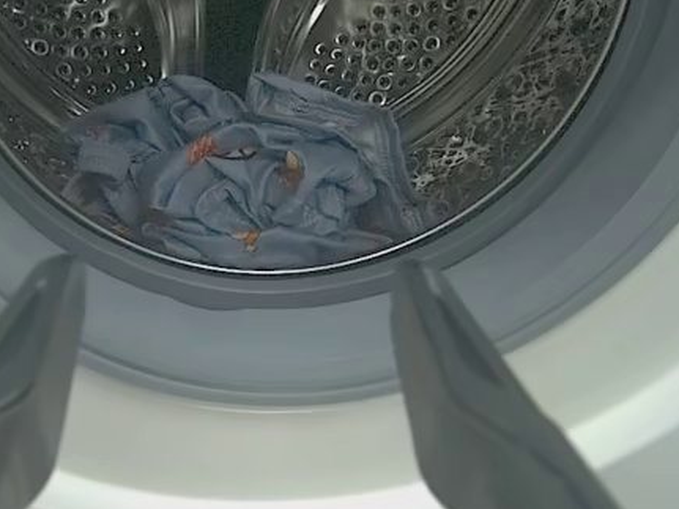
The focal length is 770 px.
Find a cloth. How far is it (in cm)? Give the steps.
Pixel: (251, 185)
Endpoints: (74, 175), (408, 169)
Apparent size = √((408 − 74)² + (175 − 169)²) = 334 px
Actual size ≈ 19.0 cm
Depth = focal length × actual size ÷ apparent size = 770 × 19.0 ÷ 334 = 43.8 cm
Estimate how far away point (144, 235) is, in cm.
42.4
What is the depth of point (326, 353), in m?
0.367
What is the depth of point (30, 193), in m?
0.376
